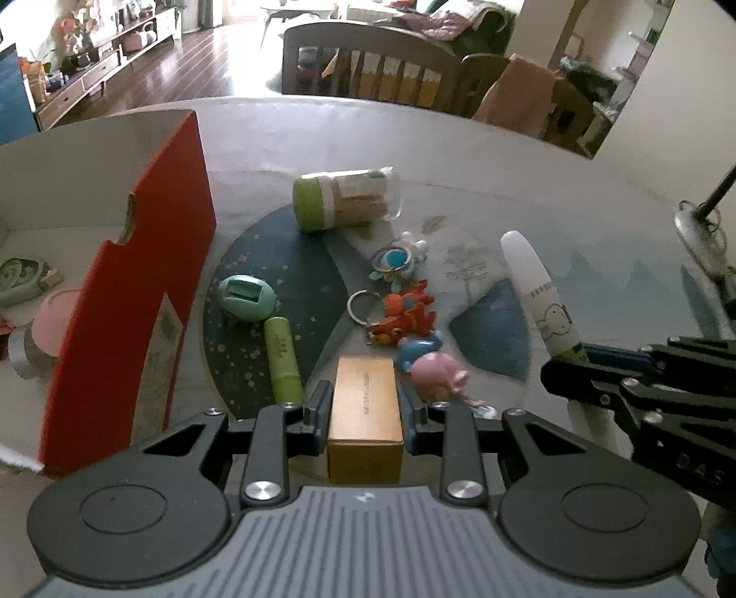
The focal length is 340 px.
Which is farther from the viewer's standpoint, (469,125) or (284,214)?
(469,125)

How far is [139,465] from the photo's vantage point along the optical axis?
0.06 meters

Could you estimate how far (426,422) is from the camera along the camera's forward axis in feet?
0.36

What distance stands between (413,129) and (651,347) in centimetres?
36.6

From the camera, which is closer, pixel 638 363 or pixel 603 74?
pixel 638 363

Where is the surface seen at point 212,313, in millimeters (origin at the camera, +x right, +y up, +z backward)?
(-103, -5, -219)

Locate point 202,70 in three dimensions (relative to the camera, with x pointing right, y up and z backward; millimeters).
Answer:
(-1334, 1949, -2116)

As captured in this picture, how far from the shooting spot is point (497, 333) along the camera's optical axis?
0.810ft

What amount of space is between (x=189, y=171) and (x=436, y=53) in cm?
75.3

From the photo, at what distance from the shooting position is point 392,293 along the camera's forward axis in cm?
24.1

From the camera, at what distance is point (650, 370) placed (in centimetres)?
12.1

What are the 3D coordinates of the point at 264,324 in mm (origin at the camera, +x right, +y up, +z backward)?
(-62, -11, -209)

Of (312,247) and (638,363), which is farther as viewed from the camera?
(312,247)

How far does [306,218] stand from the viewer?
0.25 meters

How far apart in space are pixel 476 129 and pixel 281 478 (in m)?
0.50

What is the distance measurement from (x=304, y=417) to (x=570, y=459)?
84mm

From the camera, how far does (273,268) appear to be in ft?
0.81

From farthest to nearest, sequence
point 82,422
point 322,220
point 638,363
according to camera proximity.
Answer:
point 322,220
point 638,363
point 82,422

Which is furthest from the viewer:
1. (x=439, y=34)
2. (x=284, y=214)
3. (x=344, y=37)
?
(x=439, y=34)

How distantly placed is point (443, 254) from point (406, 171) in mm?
114

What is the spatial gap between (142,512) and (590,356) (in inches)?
7.15

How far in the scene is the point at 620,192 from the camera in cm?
43.7

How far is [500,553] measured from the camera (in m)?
0.04
